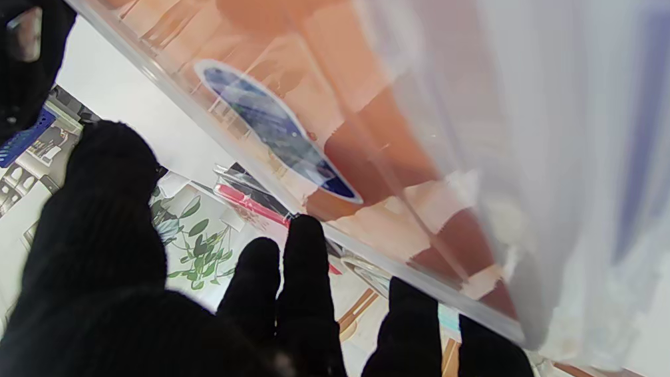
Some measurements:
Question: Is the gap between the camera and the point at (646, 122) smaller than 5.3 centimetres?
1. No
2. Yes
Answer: 1

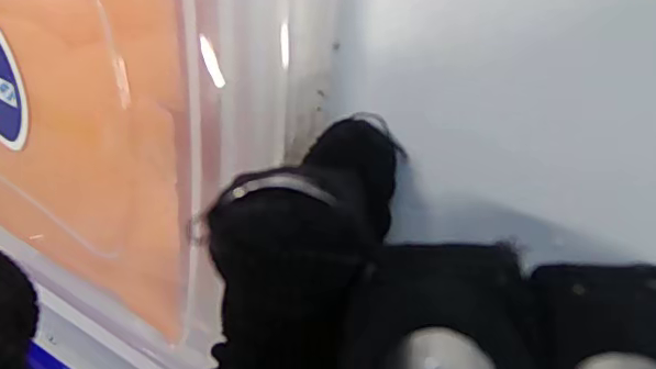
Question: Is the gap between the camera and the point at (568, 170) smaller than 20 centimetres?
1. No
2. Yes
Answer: 2

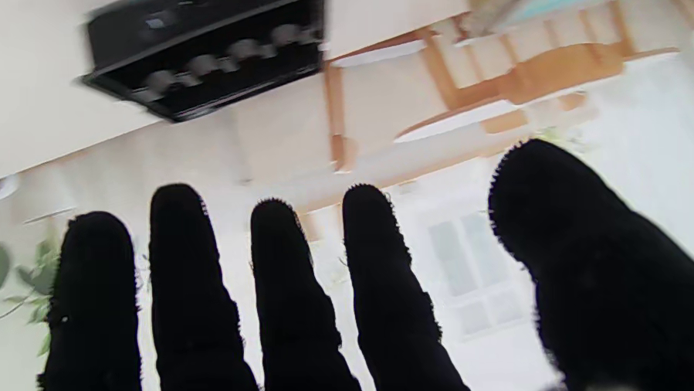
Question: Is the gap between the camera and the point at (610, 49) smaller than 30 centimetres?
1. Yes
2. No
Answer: 2

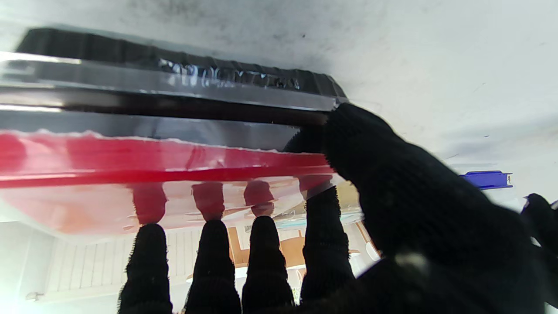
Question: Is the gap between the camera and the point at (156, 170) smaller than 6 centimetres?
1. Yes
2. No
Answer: 2

